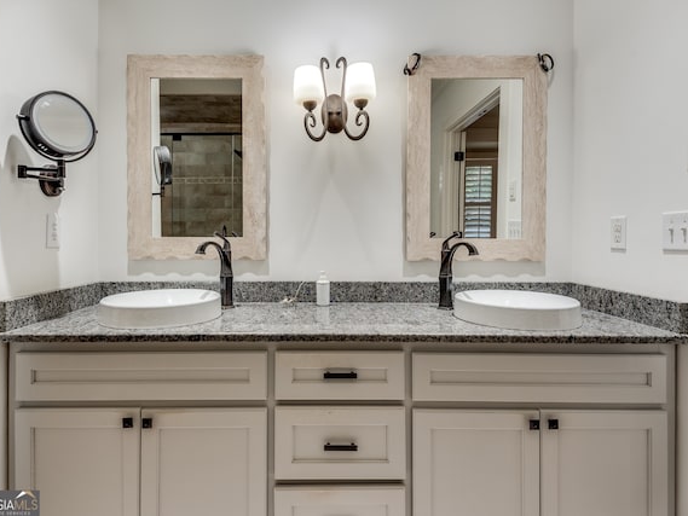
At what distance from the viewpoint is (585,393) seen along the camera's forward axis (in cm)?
114

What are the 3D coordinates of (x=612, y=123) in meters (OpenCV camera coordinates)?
(0.97, -0.49, 1.41)

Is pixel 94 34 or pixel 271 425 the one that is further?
pixel 94 34

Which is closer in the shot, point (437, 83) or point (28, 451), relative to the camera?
point (28, 451)

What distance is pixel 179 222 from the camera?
1.65 metres

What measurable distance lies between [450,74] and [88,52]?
1.47 meters

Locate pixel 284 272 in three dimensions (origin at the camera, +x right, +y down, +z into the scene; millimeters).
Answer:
(-250, 62, 1669)

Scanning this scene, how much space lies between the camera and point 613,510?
113cm

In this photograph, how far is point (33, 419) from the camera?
115 centimetres

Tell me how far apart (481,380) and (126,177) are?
62.1 inches

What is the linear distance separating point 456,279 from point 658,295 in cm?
68

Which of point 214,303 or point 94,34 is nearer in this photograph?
point 214,303

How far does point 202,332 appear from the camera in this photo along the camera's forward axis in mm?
1144

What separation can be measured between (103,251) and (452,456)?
155 centimetres

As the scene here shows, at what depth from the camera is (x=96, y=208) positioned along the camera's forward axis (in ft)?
5.41

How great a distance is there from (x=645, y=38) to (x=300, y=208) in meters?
1.32

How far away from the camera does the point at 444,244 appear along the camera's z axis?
1.53m

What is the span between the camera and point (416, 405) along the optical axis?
1161 mm

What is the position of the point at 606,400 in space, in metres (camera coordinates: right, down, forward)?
(0.77, 0.42, 1.14)

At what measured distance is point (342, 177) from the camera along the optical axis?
1.66m

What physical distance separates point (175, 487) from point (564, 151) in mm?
1872
